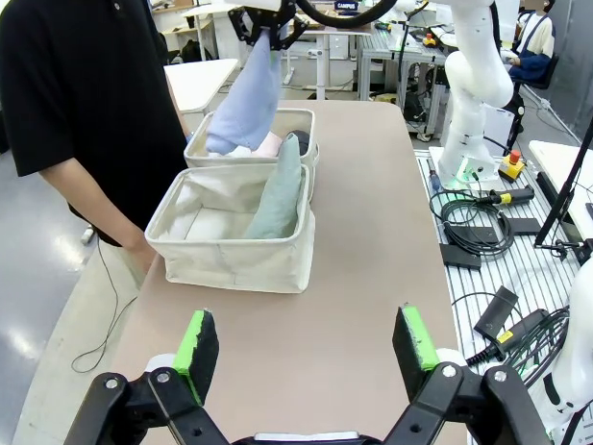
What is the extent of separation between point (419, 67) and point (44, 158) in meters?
2.841

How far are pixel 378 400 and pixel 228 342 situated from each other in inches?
10.34

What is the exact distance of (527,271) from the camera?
0.791 metres

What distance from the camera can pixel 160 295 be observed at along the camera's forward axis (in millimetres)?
630

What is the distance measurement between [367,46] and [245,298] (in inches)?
83.34

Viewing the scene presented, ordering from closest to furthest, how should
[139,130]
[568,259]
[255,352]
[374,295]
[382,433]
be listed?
[382,433], [255,352], [374,295], [139,130], [568,259]

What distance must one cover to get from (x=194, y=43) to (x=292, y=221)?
3.949m

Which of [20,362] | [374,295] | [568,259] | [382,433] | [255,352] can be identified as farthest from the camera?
[20,362]

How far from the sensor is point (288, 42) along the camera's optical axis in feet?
1.669

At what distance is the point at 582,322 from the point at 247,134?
1.888 feet

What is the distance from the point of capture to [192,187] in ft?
2.408

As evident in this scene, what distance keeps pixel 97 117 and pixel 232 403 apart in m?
0.569

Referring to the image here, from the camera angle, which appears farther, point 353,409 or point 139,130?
point 139,130

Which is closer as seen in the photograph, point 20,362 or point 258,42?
point 258,42

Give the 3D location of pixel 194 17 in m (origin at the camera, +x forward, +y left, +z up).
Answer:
(3.449, 1.183, 2.381)

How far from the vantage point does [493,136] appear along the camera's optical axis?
215.0 cm

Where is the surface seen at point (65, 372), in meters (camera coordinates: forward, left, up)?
(1.344, 1.143, -0.740)

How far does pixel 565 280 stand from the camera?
75.6 cm

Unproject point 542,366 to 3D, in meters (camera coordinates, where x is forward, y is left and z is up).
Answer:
(0.409, -0.380, -0.222)

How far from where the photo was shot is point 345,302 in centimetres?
60.5

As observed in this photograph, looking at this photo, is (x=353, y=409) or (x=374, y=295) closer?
(x=353, y=409)

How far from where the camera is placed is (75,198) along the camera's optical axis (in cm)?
58.9

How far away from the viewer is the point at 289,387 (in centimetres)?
49.7
